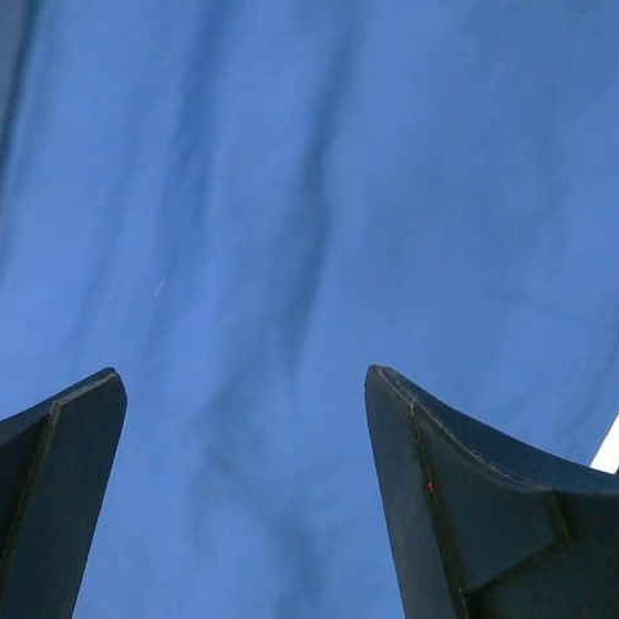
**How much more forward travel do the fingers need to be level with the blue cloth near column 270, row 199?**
158 mm forward.

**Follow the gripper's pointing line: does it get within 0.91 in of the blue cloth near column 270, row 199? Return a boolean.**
false

